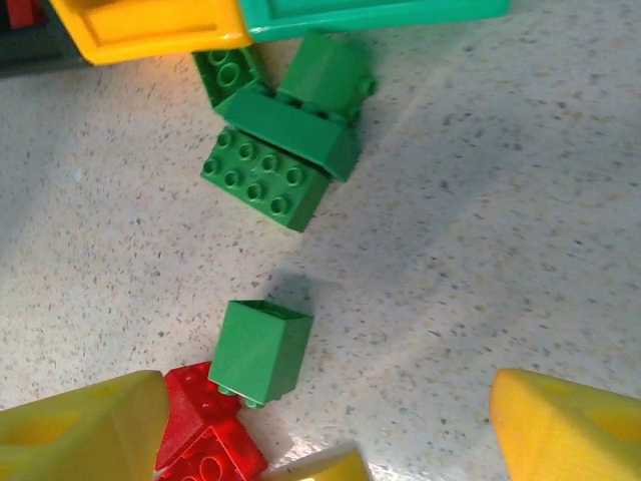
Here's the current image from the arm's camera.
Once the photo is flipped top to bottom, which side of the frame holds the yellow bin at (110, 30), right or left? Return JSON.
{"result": "left"}

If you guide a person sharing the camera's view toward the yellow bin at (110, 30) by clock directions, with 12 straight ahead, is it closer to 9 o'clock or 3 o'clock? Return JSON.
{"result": "9 o'clock"}

